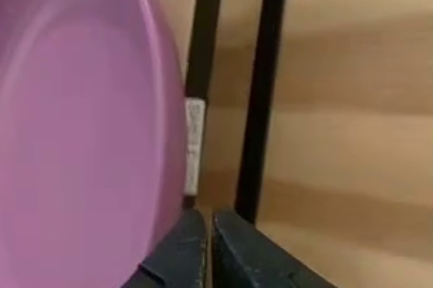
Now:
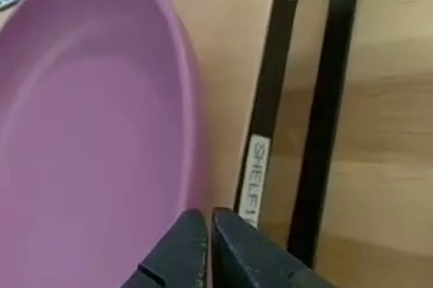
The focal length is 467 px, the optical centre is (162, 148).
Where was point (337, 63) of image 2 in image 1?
[275, 20]
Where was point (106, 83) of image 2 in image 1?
[72, 53]
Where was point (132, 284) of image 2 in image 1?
on the gripper
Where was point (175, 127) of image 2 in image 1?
[128, 93]
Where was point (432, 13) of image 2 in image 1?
out of view
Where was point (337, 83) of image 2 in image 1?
[275, 40]
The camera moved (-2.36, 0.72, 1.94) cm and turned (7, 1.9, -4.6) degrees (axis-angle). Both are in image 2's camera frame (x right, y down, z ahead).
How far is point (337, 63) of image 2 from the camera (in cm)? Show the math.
Same point in image 1: (275, 20)
Lens distortion: small
Corrected for the turn = (275, 20) rotated by (-7, -1.9, 4.6) degrees = (264, 89)
Disparity in x = 264 − 337 = -73 px
Pixels from centre = 264 − 162 = 102 px
Depth = (focal length × move right − pixels from centre × move ahead) ÷ disparity = (467 × (-2.36) − 102 × 1.94) ÷ (-73) = (-1102.12 − 197.88) ÷ (-73) = -1300 ÷ (-73) = 17.8 cm
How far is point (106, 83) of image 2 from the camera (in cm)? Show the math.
Same point in image 1: (72, 53)
Lens distortion: small
Corrected for the turn = (72, 53) rotated by (-7, -1.9, 4.6) degrees = (63, 103)
Disparity in x = 63 − 106 = -43 px
Pixels from centre = 63 − 162 = -99 px
Depth = (focal length × move right − pixels from centre × move ahead) ÷ disparity = (467 × (-2.36) − (-99) × 1.94) ÷ (-43) = (-1102.12 − (-192.06)) ÷ (-43) = -910.06 ÷ (-43) = 21.2 cm
